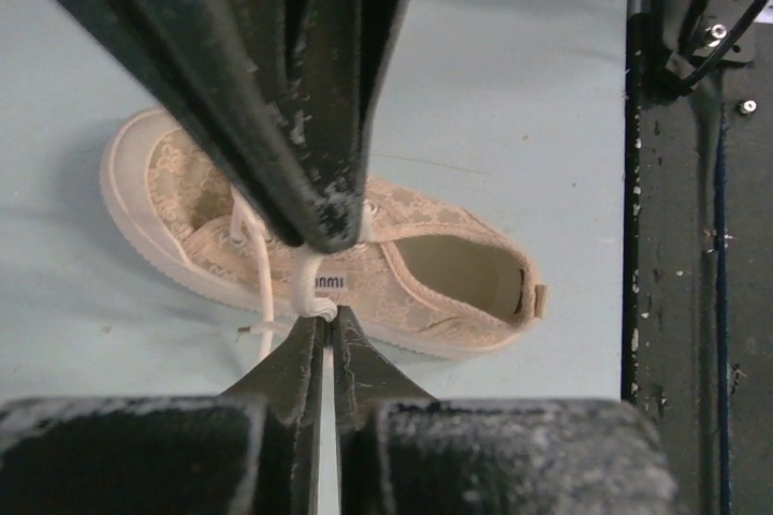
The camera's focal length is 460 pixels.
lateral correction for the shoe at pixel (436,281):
Right
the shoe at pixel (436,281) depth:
22.5 cm
